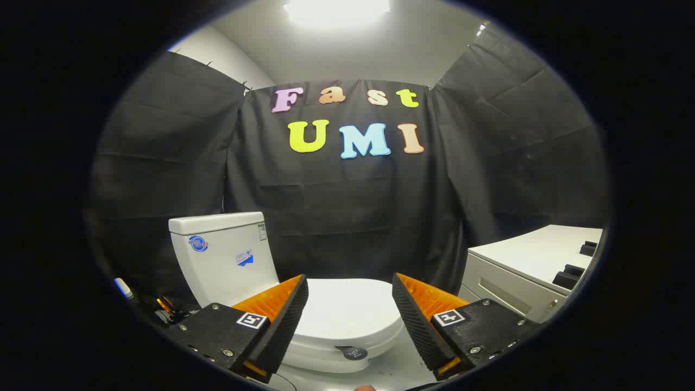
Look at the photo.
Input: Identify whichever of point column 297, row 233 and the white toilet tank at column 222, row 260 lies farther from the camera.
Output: Point column 297, row 233.
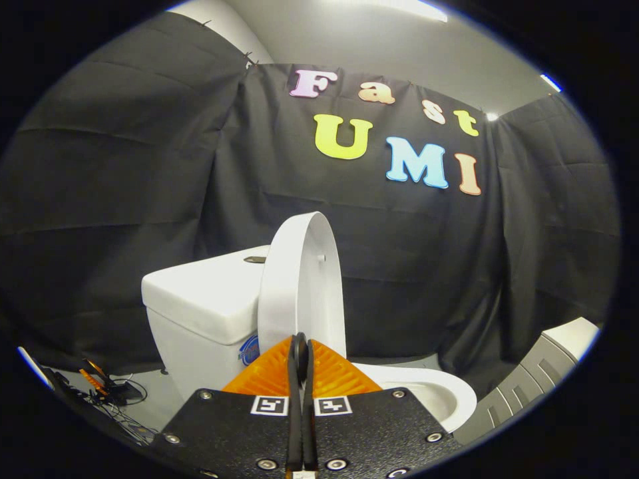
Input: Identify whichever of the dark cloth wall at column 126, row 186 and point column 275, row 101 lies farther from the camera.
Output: Point column 275, row 101.
